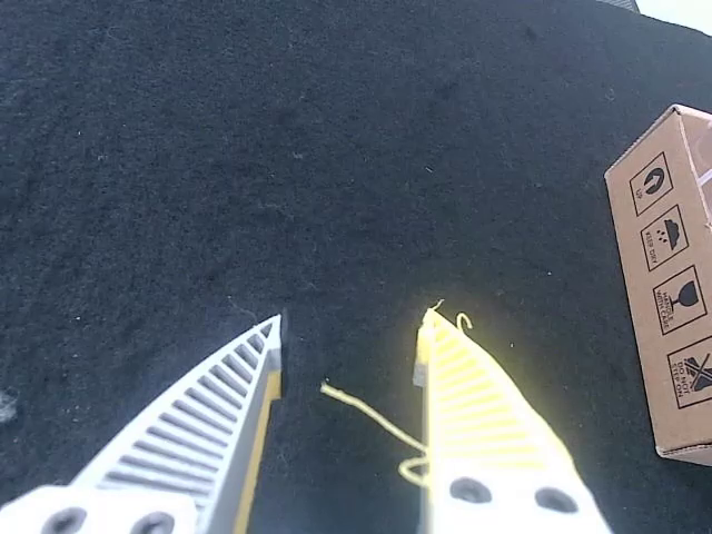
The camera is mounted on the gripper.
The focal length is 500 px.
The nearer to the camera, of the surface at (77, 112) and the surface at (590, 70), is the surface at (77, 112).
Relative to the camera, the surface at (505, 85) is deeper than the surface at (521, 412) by 20.9 centimeters.
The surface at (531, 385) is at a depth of 20.9 centimeters.
